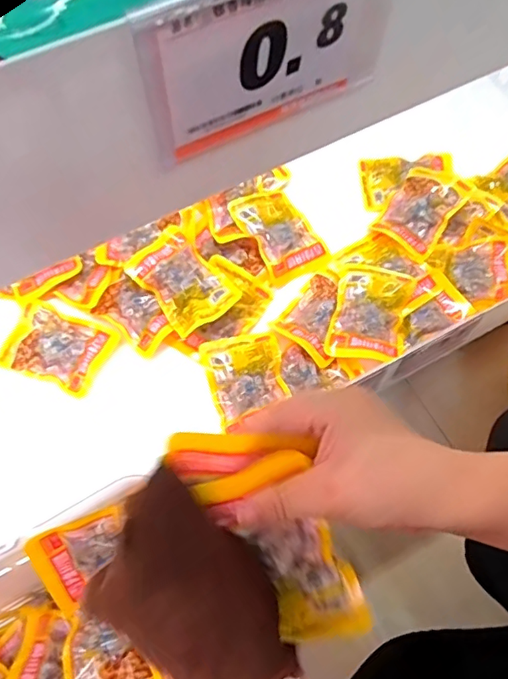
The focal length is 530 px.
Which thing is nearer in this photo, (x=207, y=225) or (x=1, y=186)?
(x=1, y=186)

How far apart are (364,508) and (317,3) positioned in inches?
8.29

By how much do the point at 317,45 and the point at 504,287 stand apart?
460 mm

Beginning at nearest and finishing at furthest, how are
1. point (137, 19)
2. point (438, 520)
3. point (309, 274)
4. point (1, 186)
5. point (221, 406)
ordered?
point (137, 19) → point (1, 186) → point (438, 520) → point (221, 406) → point (309, 274)

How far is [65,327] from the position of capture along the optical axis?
587 millimetres

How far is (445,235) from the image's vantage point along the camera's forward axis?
644 millimetres

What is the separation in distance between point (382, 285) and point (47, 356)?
37.5cm

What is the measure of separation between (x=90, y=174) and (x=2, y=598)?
1.518 ft

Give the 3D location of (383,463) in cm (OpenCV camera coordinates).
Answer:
(6.4, 6.2, 26.0)

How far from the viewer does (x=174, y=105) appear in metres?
0.199

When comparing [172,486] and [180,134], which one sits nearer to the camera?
[180,134]

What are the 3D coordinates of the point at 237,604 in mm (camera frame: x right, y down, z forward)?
(-8, 130, 252)

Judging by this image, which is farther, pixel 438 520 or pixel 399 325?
pixel 399 325

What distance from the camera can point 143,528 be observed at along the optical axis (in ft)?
0.828

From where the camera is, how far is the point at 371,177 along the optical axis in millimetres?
696

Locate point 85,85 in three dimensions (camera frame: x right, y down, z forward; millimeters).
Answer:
(-54, -81, 180)

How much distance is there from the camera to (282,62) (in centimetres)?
20.9

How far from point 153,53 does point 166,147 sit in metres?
0.040

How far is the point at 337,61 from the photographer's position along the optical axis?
0.224 m

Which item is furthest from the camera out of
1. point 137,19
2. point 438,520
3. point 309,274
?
point 309,274

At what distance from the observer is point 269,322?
60.1 cm

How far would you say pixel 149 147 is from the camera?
8.40 inches
